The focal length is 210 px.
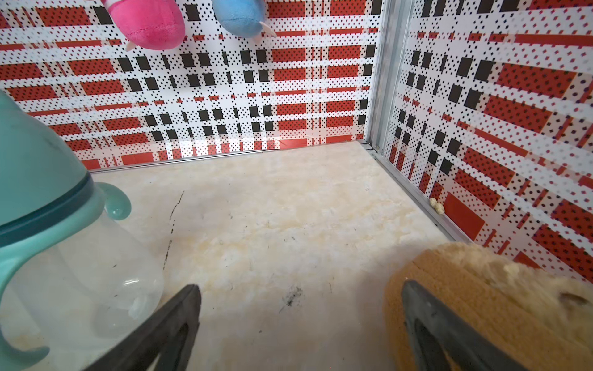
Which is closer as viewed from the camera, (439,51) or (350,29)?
(439,51)

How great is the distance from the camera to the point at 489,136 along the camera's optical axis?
0.278 m

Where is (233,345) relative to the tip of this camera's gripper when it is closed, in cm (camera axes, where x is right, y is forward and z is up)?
(-5.8, 8.5, -8.1)

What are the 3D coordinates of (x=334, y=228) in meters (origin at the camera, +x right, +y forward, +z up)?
(0.048, 0.281, -0.057)

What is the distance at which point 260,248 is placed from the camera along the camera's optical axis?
25.8cm

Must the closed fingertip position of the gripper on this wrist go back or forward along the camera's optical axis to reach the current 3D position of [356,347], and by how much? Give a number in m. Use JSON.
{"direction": "forward", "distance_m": 0.081}

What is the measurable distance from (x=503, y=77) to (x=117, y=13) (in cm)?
48.7

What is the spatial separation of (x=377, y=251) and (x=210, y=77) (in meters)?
0.433

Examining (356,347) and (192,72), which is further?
(192,72)

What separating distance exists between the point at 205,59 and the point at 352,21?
0.985 feet

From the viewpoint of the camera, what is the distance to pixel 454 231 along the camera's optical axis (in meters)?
0.323

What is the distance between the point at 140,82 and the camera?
0.410 metres

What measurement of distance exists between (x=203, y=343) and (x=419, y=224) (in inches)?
10.88

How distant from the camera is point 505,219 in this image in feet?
0.888

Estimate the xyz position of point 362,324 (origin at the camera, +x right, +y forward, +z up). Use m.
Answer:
(0.058, 0.188, -0.120)

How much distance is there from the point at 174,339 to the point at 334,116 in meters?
0.496

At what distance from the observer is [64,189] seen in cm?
12.5

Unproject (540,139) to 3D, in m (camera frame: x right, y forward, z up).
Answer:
(0.264, 0.227, 0.043)

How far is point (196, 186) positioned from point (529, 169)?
0.468 m

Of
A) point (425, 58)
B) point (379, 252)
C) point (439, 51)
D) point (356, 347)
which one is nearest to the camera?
point (356, 347)

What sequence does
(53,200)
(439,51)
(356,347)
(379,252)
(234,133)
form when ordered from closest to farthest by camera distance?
(53,200) < (356,347) < (379,252) < (439,51) < (234,133)

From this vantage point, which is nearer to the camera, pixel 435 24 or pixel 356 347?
pixel 356 347

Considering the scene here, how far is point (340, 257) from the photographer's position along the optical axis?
9.61 inches

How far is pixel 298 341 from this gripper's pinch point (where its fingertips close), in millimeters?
116

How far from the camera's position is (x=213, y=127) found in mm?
489

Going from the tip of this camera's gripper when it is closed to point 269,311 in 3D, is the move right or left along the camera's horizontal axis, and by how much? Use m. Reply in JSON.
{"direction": "left", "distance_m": 0.029}

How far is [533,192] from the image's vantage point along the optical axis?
23.8 cm
